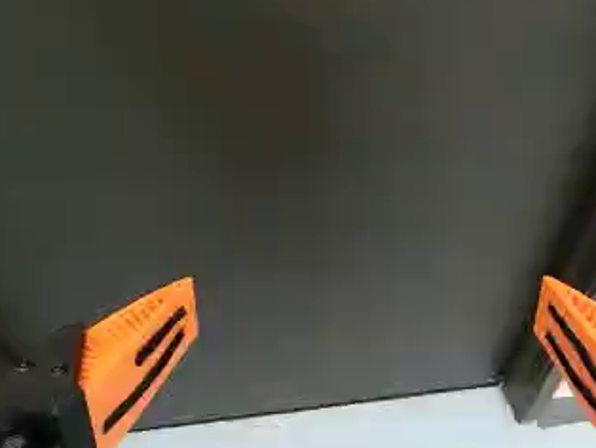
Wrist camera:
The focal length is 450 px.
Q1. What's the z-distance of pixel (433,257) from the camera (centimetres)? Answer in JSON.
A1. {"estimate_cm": 67.9}

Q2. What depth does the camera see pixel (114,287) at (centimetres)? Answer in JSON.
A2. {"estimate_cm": 70.1}

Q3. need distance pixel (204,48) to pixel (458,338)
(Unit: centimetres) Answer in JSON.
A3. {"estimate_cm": 68.3}

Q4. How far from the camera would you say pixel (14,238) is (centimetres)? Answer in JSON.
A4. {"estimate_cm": 62.7}

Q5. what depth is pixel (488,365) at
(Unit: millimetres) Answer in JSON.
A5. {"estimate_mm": 923}

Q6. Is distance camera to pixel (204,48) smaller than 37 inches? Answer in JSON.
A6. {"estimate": true}

